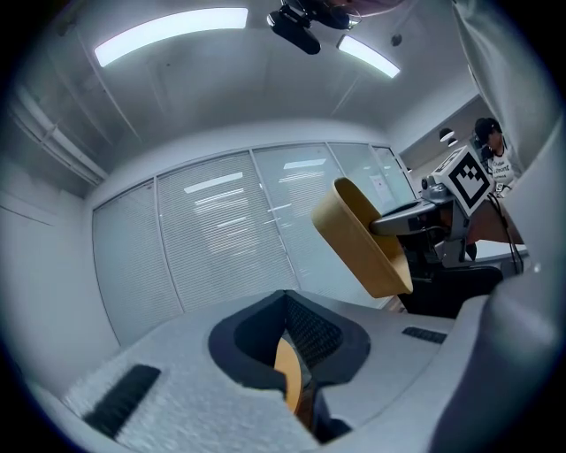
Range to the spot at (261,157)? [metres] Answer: 1.368 metres
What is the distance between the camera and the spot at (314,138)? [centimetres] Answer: 161.2 centimetres
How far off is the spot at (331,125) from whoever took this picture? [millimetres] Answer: 1783 millimetres
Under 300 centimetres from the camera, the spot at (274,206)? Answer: yes
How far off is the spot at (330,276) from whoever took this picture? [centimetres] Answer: 126.5 centimetres
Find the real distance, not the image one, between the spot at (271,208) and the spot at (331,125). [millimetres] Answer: 1769 millimetres
